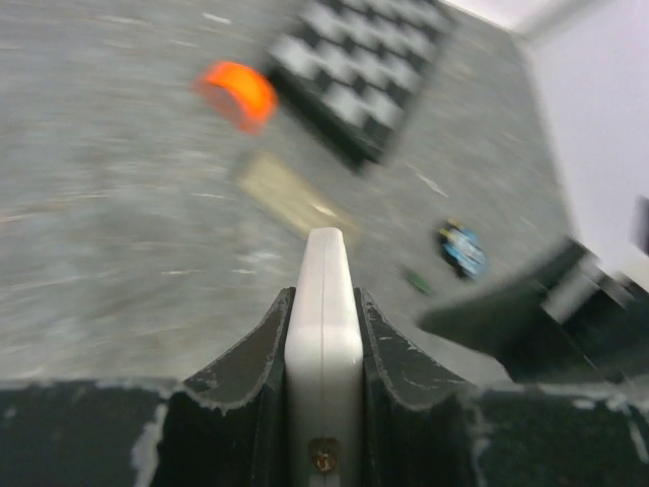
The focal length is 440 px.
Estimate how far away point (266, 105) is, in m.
0.415
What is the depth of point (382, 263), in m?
0.493
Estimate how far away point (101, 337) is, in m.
0.317
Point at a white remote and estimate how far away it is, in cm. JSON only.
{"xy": [323, 356], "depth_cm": 9.0}
